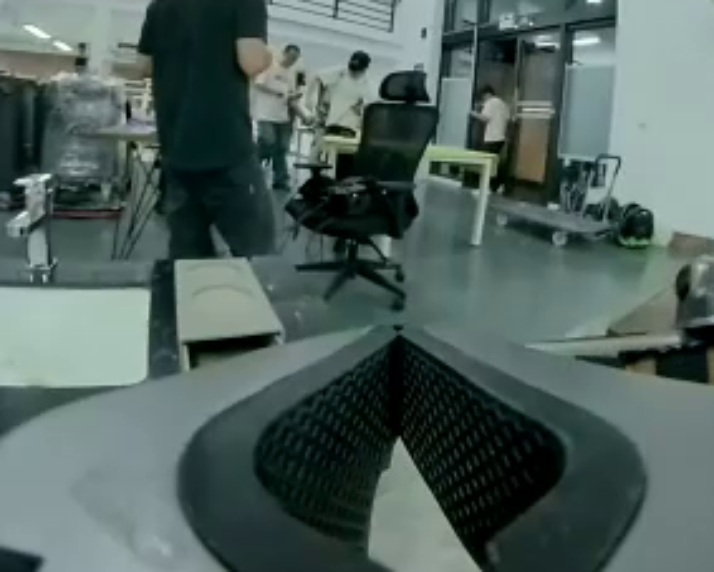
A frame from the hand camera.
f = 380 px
Q1. Estimate the camera's range to the surface at [278, 265].
[A] 0.83 m
[B] 2.85 m
[C] 5.29 m
[D] 1.54 m
A1. [A]

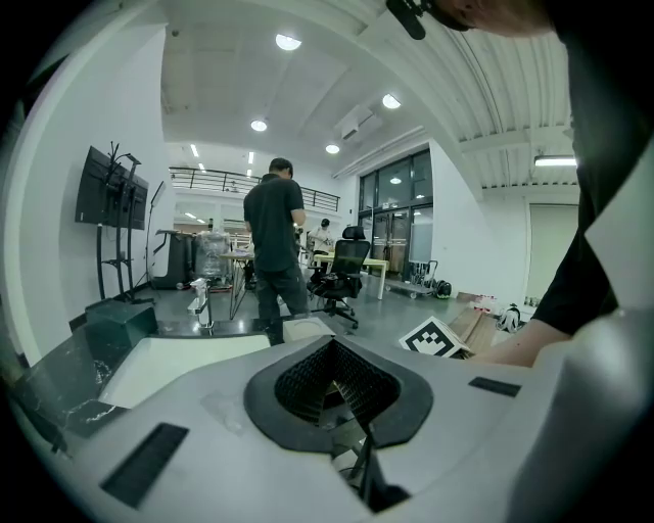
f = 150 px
Q2. Estimate the camera's range to the surface at [295, 214].
[A] 0.55 m
[B] 0.32 m
[C] 0.95 m
A2. [C]

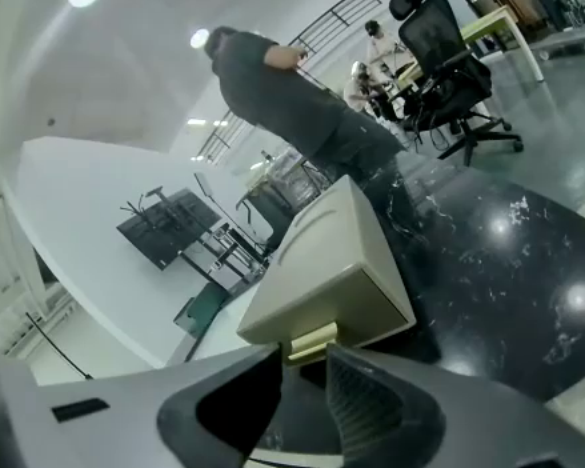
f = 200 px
Q3. Estimate the camera's range to the surface at [460, 347].
[A] 0.08 m
[B] 0.05 m
A3. [A]

